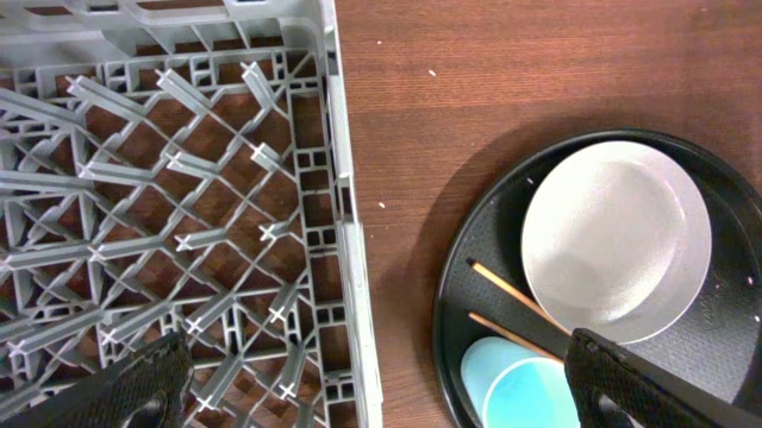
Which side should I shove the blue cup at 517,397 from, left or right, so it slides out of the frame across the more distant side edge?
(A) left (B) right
B
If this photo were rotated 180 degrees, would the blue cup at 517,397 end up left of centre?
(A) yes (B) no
A
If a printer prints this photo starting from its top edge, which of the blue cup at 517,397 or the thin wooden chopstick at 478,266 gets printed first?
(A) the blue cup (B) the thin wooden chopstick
B
